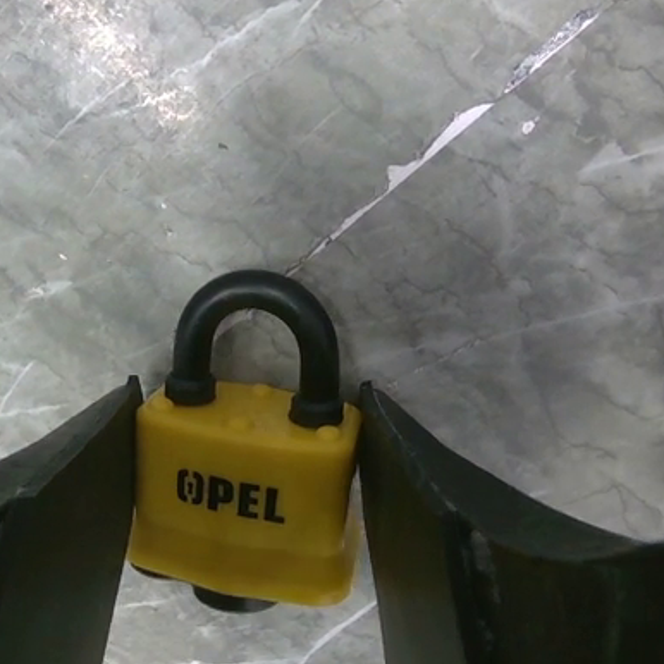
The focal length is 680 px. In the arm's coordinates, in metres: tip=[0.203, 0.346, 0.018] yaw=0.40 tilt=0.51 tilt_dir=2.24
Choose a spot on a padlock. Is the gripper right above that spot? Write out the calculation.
Padlock: pixel (246, 467)
Spot straight below the gripper: (248, 400)
Error right in the picture: about 0.005 m
Error up in the picture: about -0.002 m
Picture right, in the arm's axes = (cos(yaw), sin(yaw)) = (cos(0.40), sin(0.40)) = (0.921, 0.389)
Picture up, in the arm's axes = (-sin(yaw), cos(yaw)) = (-0.389, 0.921)
Move = error right * picture right + error up * picture up = 0.005 * (0.921, 0.389) + (-0.002) * (-0.389, 0.921) = (0.005, 0.000) m
New position = tip + move = (0.203, 0.346) + (0.005, 0.000) = (0.208, 0.346) m
Length of the move = sqrt(0.005^2 + 0.000^2) = 0.005 m
Lined up (within 0.02 m)? 0.005 < 0.02, so yes
